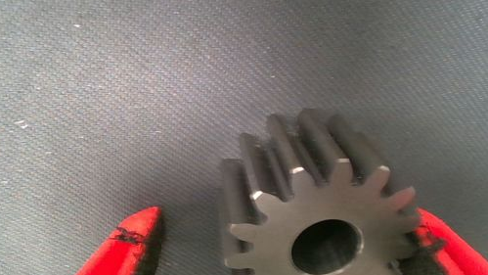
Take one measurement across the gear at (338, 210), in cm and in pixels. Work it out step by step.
Physical size ≈ 4.0 cm
Opposite edges: (221, 218), (412, 206)
Apparent size = √((412 - 221)² + (218 - 206)²) = 191 px
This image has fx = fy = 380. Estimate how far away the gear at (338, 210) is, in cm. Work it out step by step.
Distance from the camera = focal length × physical size / apparent size = 380 × 4.0 / 191 = 8.0 cm
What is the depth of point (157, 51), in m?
0.09
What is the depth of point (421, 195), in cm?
11.2
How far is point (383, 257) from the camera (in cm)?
8.0
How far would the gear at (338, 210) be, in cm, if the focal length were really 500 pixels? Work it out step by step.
Distance from the camera = focal length × physical size / apparent size = 500 × 4.0 / 191 = 10.5 cm
